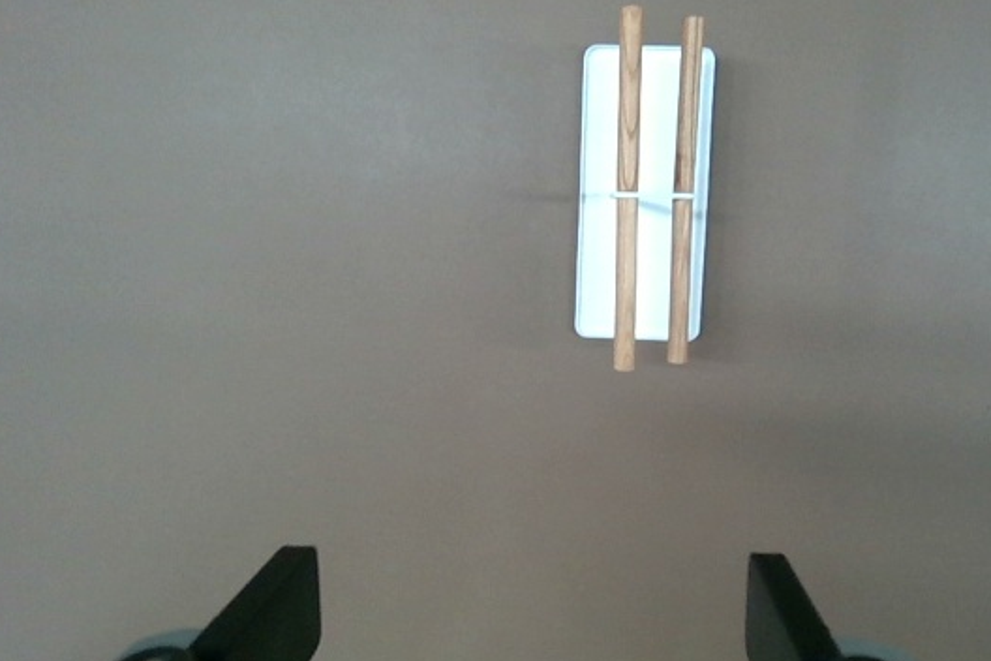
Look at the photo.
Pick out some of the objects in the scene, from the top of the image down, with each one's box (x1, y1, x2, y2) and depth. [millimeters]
- wooden stick: [614, 6, 644, 372], 465 mm
- wooden stick: [666, 17, 704, 364], 489 mm
- white plastic tray: [574, 45, 715, 342], 619 mm

